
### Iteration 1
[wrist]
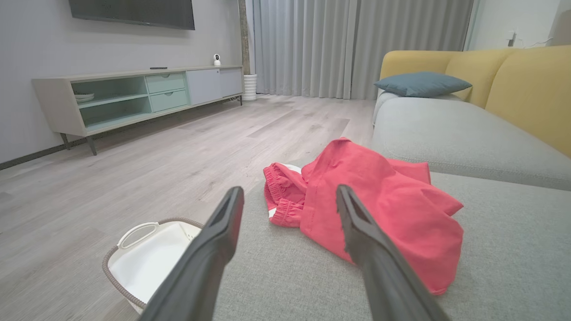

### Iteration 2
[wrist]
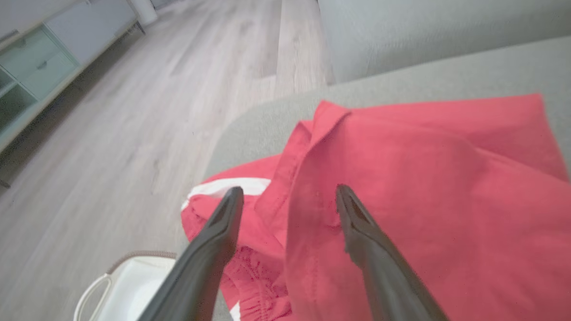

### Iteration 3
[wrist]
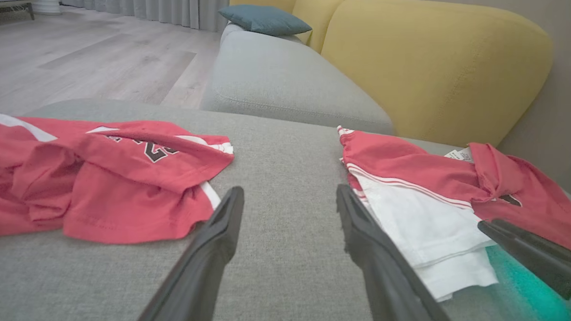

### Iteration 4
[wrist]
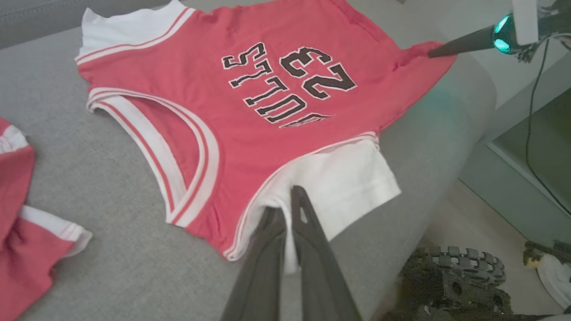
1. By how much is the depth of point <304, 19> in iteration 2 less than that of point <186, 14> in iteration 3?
1.60 m
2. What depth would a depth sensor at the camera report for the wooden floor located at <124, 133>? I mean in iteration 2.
1.20 m
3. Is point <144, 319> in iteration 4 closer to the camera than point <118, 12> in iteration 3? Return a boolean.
True
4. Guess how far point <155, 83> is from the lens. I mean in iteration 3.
1.39 m
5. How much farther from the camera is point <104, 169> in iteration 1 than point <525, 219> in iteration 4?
0.67 m
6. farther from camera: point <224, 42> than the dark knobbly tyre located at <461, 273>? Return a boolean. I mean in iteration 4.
False
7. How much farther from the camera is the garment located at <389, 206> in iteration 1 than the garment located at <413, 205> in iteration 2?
0.18 m
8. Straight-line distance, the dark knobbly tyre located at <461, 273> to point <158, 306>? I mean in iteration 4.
0.54 m
